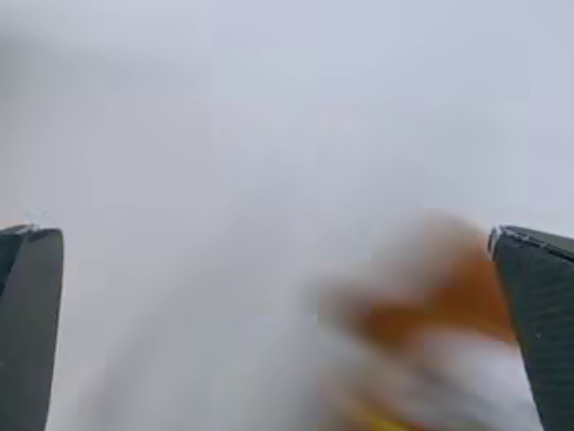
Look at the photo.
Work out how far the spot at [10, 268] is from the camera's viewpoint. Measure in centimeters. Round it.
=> 7 centimetres
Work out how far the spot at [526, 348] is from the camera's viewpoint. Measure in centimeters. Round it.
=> 10 centimetres
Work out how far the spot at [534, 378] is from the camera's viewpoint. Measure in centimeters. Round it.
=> 10 centimetres
